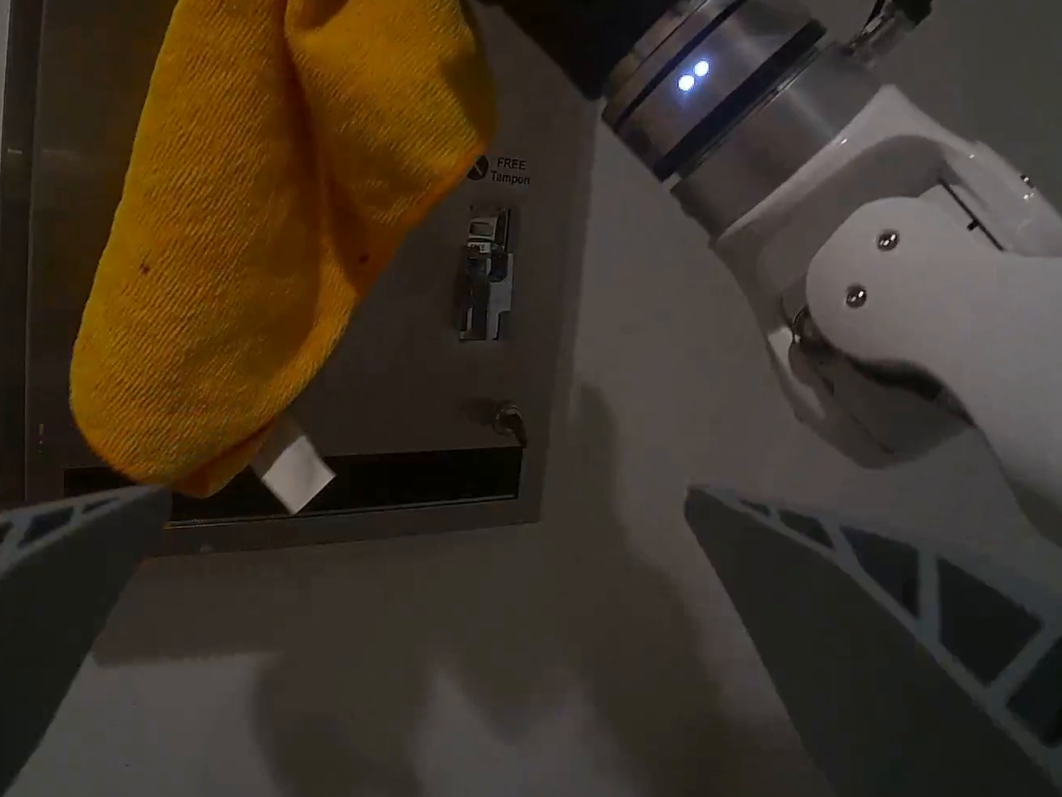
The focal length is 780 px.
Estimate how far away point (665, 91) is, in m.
0.241
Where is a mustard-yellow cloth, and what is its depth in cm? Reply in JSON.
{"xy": [292, 132], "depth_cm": 26.2}
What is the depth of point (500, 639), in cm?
55.6
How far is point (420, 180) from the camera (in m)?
0.251
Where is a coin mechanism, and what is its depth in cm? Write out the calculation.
Position in the image: (489, 269)
Edges: (482, 341), (486, 216)
Span in pixels = √((486 − 482)² + (341 − 216)²) = 125 px
Actual span ≈ 7.4 cm
Depth = focal length × actual span ÷ span in pixels = 780 × 7.4 ÷ 125 = 46.2 cm
